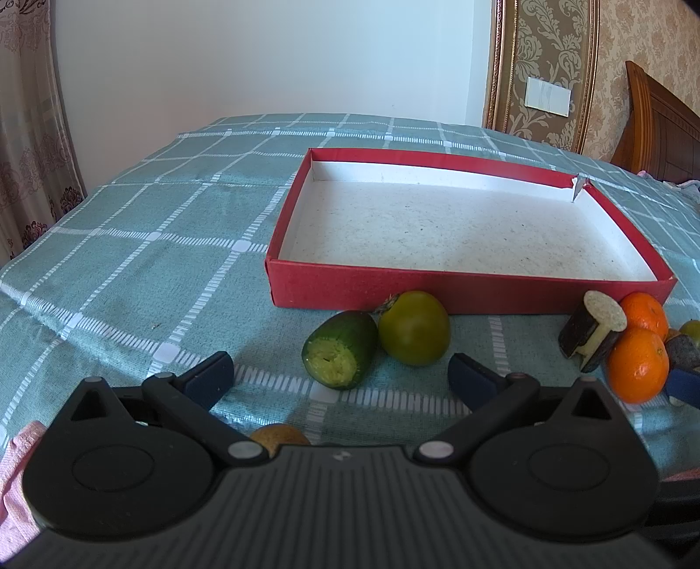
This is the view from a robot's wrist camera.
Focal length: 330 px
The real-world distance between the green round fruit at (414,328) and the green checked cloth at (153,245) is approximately 215 mm.
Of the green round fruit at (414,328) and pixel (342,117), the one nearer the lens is the green round fruit at (414,328).
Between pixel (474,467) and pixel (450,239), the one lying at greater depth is pixel (450,239).
